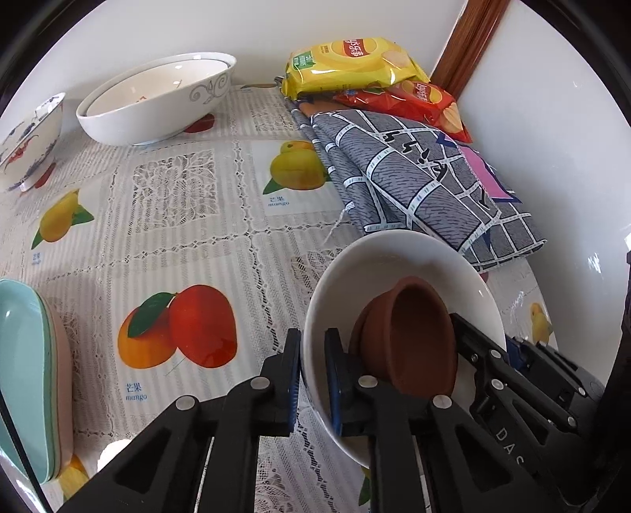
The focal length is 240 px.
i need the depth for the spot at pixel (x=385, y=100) From the viewpoint of this photo, the spot at pixel (x=385, y=100) is 25.6 cm away.
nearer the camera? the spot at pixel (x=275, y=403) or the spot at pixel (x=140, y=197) Looking at the spot at pixel (x=275, y=403) and the spot at pixel (x=140, y=197), what sits nearer the lens is the spot at pixel (x=275, y=403).
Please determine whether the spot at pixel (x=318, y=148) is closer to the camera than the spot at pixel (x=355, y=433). No.
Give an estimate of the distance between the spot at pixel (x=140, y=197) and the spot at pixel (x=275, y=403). The distance separating the spot at pixel (x=140, y=197) and the spot at pixel (x=275, y=403) is roughly 19.5 cm.
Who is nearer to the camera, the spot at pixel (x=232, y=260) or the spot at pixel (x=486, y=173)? Of the spot at pixel (x=232, y=260) and the spot at pixel (x=486, y=173), the shallower in depth is the spot at pixel (x=232, y=260).
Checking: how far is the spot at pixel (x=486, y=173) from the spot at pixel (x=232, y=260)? In the real scene, the spot at pixel (x=486, y=173) and the spot at pixel (x=232, y=260) are separated by 30.9 cm, point to point.
